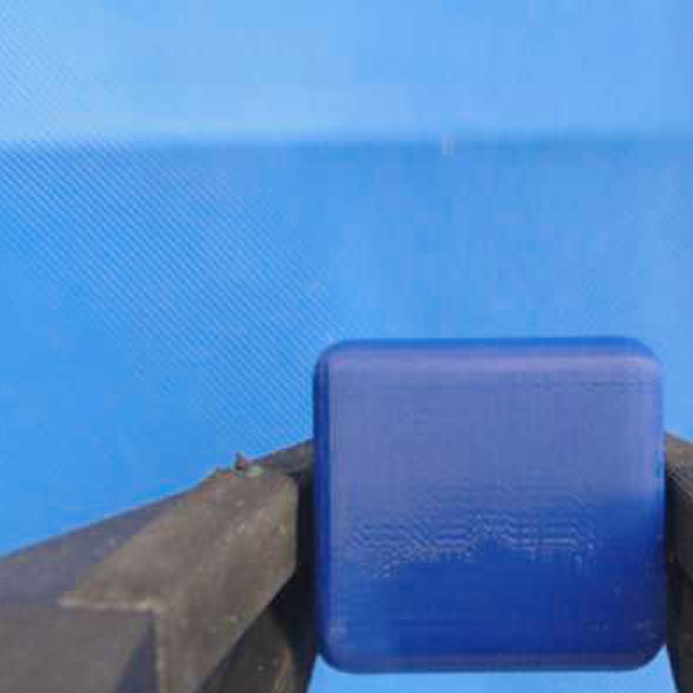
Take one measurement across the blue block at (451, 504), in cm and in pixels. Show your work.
True size ≈ 4.0 cm
Endpoints: (316, 506), (663, 503)
Size in pixels = √((663 - 316)² + (506 - 503)²) = 347 px
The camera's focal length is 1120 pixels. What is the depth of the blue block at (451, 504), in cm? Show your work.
Distance from the camera = focal length · true size / size in pixels = 1120 · 4.0 / 347 = 12.9 cm
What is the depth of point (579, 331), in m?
0.238
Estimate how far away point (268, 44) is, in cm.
23.3
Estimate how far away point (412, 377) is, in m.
0.128
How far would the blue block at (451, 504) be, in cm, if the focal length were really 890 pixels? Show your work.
Distance from the camera = focal length · true size / size in pixels = 890 · 4.0 / 347 = 10.3 cm
